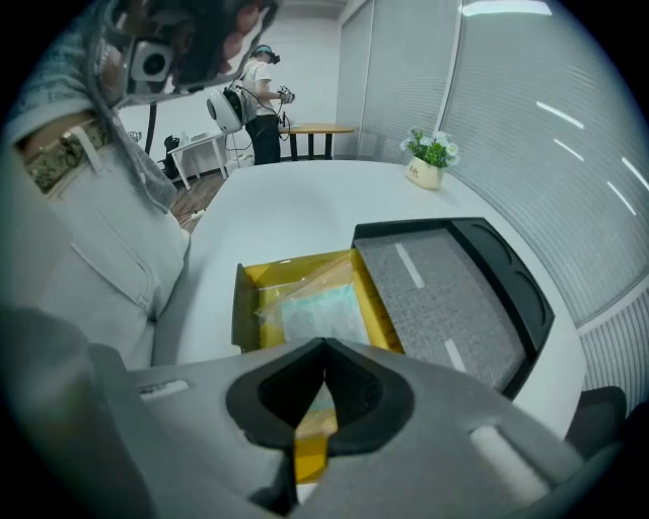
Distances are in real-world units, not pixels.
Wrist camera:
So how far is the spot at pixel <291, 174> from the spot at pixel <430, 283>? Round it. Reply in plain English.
The Euclidean distance from the spot at pixel <291, 174> to the spot at pixel <430, 283> measures 17 in.

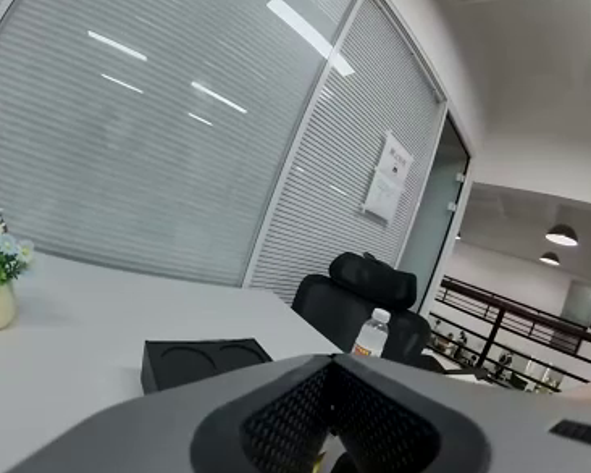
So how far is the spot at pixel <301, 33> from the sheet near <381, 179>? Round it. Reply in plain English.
The Euclidean distance from the spot at pixel <301, 33> to the sheet near <381, 179> measures 34 in.

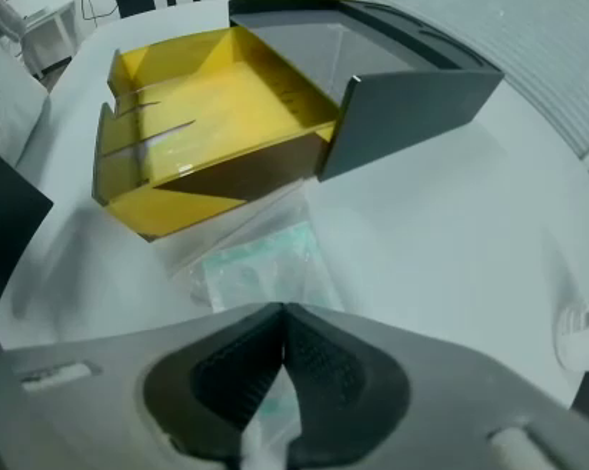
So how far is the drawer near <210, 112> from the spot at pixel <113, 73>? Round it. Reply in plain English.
The Euclidean distance from the drawer near <210, 112> to the spot at pixel <113, 73> measures 4 in.

